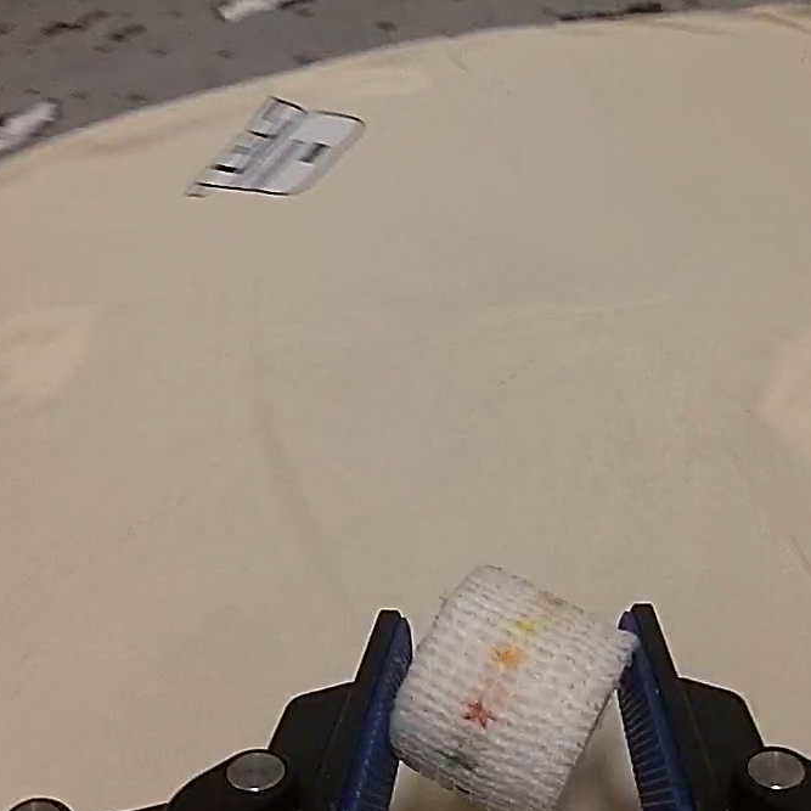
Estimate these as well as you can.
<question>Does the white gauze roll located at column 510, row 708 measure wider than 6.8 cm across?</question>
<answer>No</answer>
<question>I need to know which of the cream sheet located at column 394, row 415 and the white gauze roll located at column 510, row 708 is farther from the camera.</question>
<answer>The cream sheet</answer>
